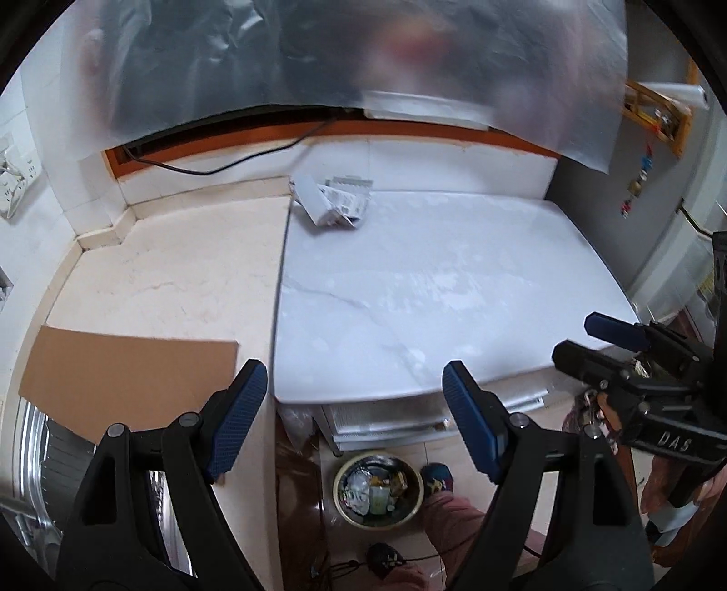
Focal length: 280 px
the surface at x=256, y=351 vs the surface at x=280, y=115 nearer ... The surface at x=256, y=351.
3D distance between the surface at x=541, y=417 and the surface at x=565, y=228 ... 816 mm.
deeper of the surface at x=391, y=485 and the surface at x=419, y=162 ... The surface at x=391, y=485.
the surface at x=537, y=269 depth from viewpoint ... 414 mm.
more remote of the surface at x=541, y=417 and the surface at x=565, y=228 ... The surface at x=541, y=417.
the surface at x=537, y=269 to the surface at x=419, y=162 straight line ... 298 mm.
